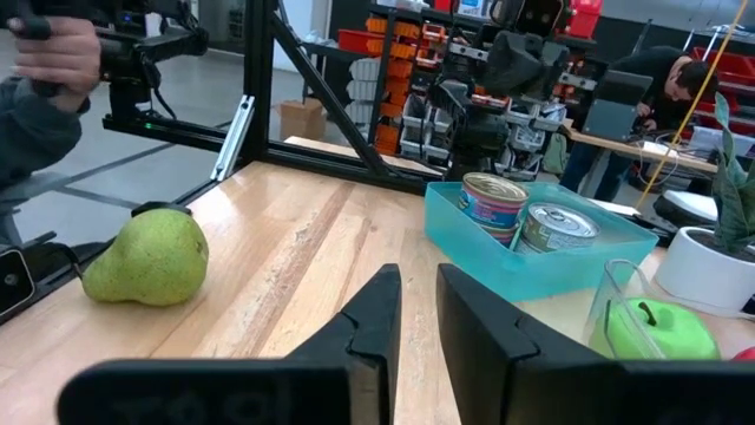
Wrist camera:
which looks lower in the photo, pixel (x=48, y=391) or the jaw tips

pixel (x=48, y=391)

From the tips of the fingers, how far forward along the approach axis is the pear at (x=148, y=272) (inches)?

6.3 in

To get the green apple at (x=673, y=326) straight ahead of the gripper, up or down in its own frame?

down

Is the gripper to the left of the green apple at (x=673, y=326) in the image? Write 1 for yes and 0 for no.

1

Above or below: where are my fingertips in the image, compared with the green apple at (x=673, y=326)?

above

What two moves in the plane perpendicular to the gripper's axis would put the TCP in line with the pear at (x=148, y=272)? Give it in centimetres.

18.8 cm left and 8.7 cm down

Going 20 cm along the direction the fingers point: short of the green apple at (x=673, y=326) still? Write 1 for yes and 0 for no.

0

